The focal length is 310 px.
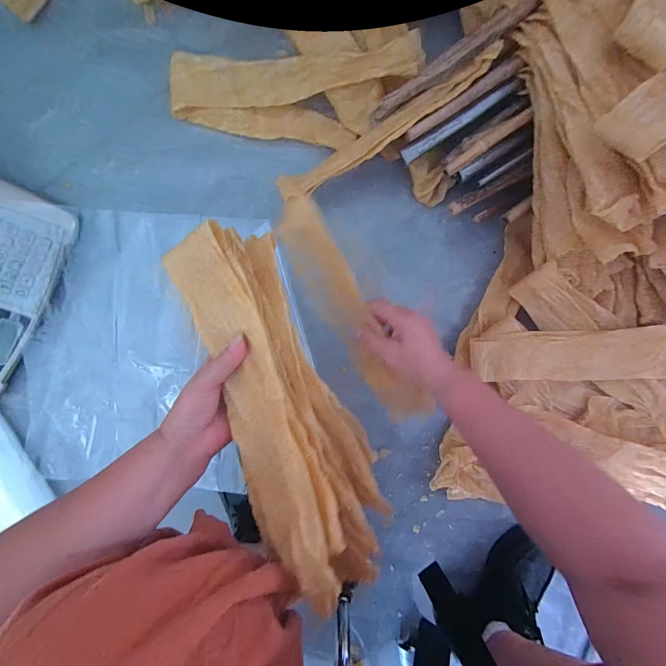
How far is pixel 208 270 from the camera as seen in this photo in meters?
0.295

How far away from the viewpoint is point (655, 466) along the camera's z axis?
0.471m

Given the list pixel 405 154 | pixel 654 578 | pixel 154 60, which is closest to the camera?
pixel 654 578

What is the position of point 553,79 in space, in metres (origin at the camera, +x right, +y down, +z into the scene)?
(0.252, -0.289, 0.355)

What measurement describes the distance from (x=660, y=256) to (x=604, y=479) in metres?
0.307

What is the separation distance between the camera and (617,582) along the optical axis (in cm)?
22.3

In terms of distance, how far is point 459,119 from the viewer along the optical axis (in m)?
0.425

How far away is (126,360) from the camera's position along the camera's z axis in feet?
1.719

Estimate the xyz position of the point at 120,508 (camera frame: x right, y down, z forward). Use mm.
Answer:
(-171, 142, 251)

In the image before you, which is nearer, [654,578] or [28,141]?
[654,578]

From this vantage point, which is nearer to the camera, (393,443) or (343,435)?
(343,435)

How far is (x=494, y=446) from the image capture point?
0.977 feet

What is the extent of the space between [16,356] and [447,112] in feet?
2.465

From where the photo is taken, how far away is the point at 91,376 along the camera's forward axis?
52.9 cm

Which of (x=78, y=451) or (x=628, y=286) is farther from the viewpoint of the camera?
(x=78, y=451)

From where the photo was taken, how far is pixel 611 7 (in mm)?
337

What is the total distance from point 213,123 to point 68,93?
244mm

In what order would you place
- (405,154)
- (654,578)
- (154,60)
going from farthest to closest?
(154,60), (405,154), (654,578)

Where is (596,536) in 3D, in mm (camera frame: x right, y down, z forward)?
(202, 156, 239)

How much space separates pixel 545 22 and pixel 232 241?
0.442m

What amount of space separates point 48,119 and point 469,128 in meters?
0.664

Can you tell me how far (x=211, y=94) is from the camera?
48.7 cm

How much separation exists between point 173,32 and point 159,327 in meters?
0.476
